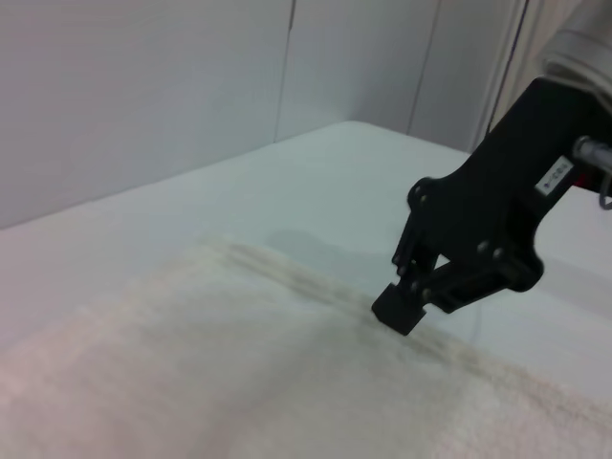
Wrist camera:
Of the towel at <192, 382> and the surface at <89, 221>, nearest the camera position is the towel at <192, 382>.
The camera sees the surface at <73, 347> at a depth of 11 in.
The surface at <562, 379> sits 12 in from the camera.
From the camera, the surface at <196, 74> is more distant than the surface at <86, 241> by 4 in.
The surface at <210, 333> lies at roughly 12 in from the camera.
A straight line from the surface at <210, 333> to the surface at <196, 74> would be 10 in long.
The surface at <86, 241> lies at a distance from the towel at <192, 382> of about 6 in.
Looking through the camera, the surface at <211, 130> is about 20 in away.
